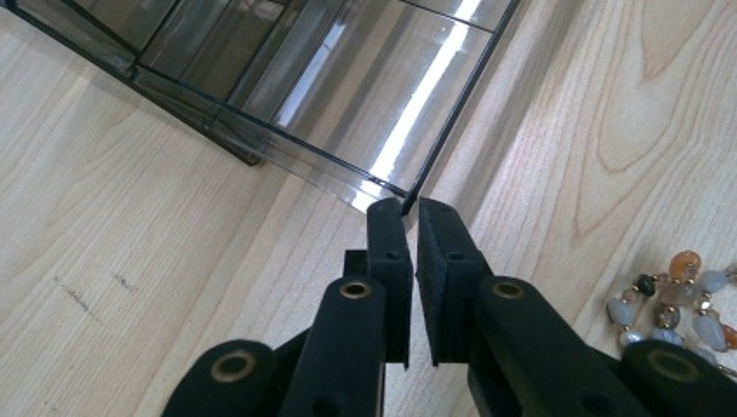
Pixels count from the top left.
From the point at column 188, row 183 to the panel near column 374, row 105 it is 0.099 meters.
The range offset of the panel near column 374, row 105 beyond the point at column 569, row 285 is 0.036 meters.
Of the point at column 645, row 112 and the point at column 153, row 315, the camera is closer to the point at column 645, row 112.
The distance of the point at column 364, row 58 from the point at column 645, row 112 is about 0.121 meters.
